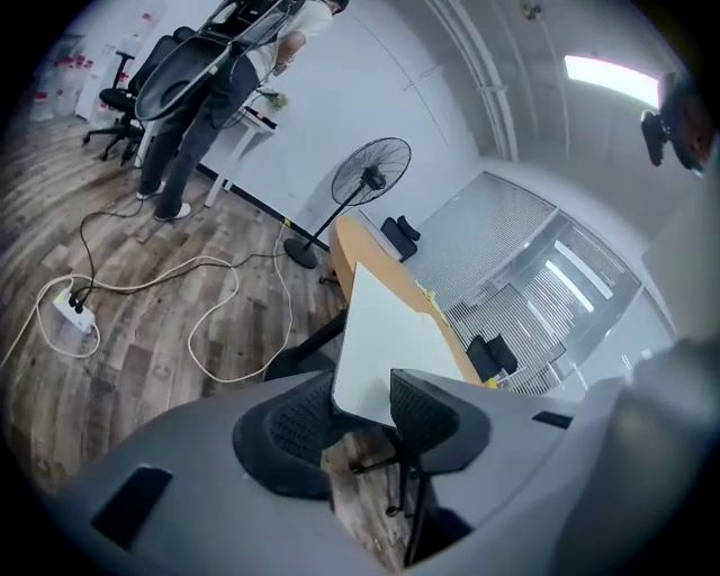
Which is at a greater distance from the camera, point [230, 348] or point [357, 181]? Answer: Point [357, 181].
At what distance from the camera does point [233, 201] appear? Answer: 1.30 m.
Point [209, 239] closer than point [457, 290]? Write 1 for yes and 0 for no. Answer: 1
